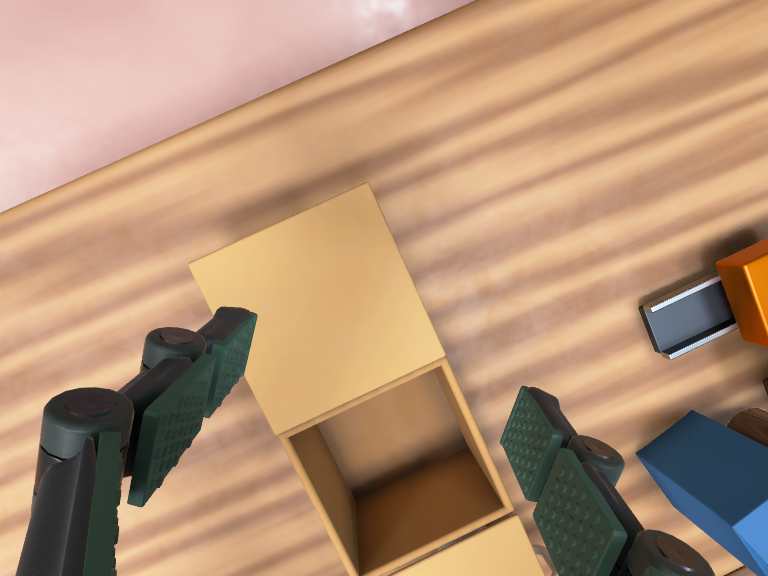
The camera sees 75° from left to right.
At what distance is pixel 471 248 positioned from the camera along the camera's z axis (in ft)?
1.859

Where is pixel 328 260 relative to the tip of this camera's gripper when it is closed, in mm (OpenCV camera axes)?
(-45, -59, 242)

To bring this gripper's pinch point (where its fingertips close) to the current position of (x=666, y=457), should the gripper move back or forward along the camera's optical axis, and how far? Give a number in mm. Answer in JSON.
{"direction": "forward", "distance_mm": 404}

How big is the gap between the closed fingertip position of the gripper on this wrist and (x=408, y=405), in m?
0.416

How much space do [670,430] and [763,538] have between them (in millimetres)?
165

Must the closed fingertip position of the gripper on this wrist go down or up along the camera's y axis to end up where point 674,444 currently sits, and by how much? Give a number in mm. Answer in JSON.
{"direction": "down", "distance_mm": 143}

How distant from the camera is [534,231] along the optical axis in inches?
22.47

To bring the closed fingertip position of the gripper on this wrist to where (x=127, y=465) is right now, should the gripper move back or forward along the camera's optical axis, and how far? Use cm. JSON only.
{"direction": "back", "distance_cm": 5.2}

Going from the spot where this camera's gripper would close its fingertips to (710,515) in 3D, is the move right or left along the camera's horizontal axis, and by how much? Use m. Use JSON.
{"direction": "right", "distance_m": 0.322}

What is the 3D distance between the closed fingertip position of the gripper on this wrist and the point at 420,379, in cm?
40.9

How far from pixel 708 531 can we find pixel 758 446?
11.3 cm

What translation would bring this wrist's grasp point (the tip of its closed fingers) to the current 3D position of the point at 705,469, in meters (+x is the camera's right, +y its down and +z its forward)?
(0.336, 0.152, 0.357)

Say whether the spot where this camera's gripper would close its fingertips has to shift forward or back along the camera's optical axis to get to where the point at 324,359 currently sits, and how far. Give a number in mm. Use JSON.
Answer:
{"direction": "forward", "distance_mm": 251}

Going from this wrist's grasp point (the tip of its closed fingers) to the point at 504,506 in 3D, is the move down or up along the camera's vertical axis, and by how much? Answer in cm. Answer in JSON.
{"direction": "down", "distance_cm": 16.0}

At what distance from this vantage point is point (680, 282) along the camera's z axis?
59.2cm

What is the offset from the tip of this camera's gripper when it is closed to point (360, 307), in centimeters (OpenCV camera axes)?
(-1.9, -2.1, 24.8)

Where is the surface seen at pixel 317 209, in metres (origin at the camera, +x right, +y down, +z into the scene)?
(-0.053, -0.063, 0.405)

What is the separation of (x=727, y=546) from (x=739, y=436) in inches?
4.40

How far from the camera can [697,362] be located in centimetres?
60.5

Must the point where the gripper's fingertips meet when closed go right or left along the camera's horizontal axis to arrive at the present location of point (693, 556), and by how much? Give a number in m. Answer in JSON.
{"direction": "right", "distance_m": 0.067}
